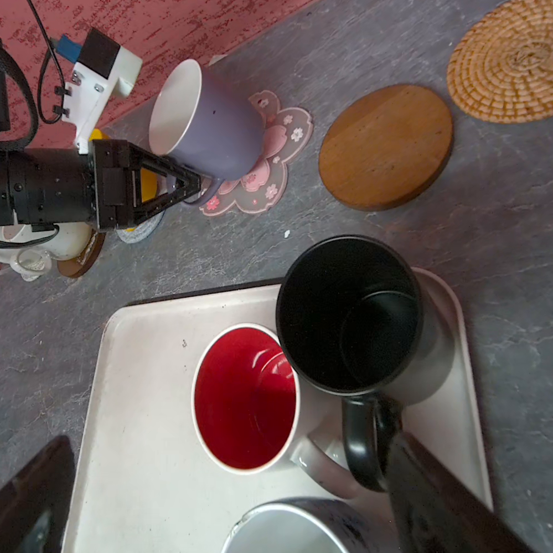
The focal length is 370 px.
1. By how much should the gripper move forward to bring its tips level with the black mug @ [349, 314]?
17 cm
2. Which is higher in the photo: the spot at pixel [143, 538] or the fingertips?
the fingertips
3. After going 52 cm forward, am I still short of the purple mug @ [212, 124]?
no
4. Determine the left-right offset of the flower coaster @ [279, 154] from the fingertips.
6 cm to the right
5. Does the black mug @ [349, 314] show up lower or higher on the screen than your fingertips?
higher
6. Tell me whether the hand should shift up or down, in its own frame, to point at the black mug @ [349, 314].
down
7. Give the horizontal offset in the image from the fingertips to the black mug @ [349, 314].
9 cm to the right
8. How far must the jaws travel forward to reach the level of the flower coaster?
34 cm
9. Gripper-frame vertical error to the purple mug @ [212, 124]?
3 cm up
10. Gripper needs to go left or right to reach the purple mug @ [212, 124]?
left
